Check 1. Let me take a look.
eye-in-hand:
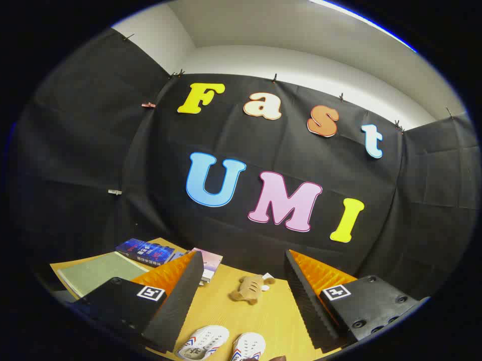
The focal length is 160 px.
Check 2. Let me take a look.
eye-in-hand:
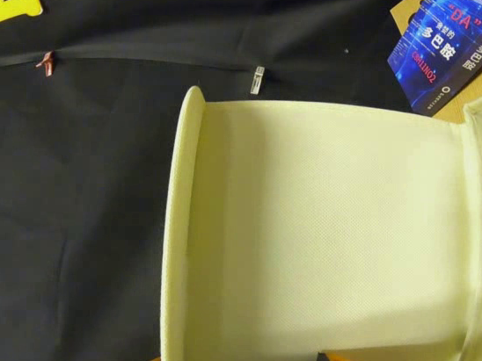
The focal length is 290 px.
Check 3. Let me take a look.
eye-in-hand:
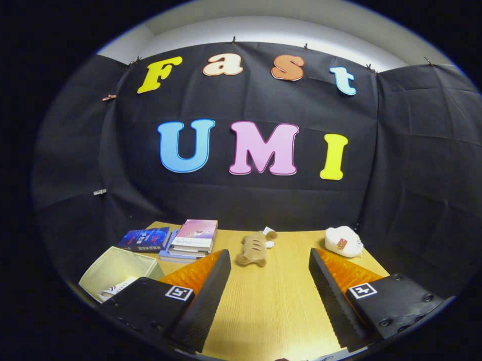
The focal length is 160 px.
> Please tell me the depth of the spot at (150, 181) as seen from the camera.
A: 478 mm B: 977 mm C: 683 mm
B: 977 mm
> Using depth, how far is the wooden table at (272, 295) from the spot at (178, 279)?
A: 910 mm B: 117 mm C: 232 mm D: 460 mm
D: 460 mm
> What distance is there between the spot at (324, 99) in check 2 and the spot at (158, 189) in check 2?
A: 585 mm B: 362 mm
A: 585 mm
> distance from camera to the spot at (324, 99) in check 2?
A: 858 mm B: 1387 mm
A: 858 mm
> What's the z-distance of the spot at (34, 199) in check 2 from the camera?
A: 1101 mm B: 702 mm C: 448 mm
B: 702 mm
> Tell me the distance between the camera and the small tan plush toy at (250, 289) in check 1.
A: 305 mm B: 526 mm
B: 526 mm
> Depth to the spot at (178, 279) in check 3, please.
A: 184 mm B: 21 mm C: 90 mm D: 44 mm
C: 90 mm
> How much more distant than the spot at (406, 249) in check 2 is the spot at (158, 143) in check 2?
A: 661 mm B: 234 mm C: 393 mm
A: 661 mm
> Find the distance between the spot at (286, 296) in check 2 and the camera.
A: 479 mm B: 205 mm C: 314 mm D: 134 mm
D: 134 mm
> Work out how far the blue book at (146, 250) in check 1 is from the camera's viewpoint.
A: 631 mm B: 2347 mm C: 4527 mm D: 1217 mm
A: 631 mm
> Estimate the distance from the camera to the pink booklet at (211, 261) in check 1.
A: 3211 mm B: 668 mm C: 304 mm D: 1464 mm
B: 668 mm
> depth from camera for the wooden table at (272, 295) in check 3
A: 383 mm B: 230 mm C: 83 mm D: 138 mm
A: 383 mm
